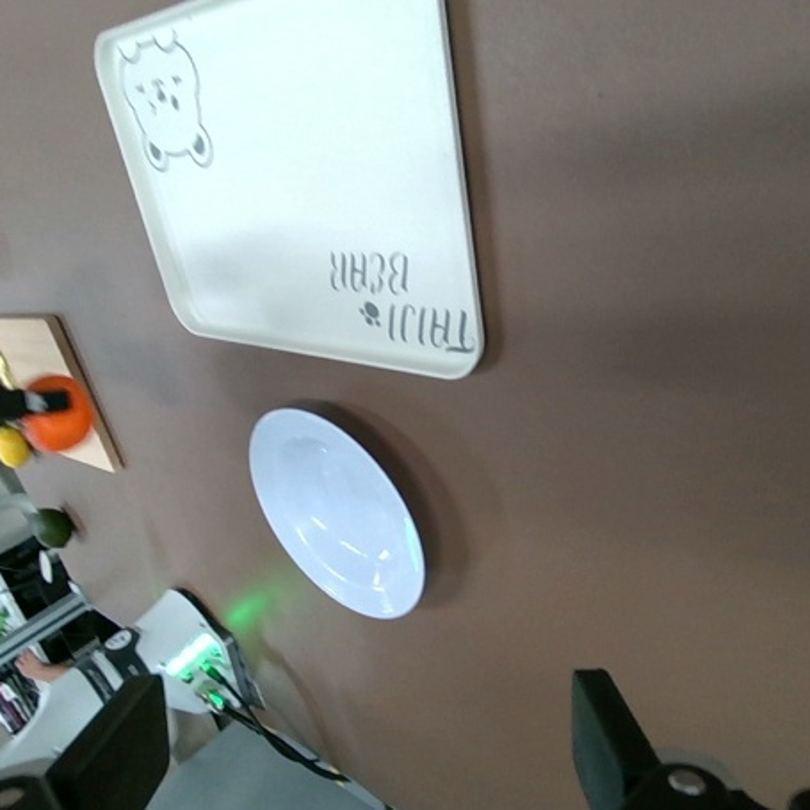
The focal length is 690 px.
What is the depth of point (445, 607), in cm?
63.8
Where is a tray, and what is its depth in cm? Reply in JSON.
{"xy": [289, 137], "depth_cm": 49.6}
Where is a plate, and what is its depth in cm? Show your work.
Position in the image: (335, 511)
Edge pixels: (267, 415), (406, 611)
Size in the image = √((406 - 267)² + (611 - 415)²) = 240 px
True size ≈ 21.7 cm
Distance from the camera = focal length · true size / size in the image = 690 · 21.7 / 240 = 62.4 cm
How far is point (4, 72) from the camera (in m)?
0.730
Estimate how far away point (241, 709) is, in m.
1.025
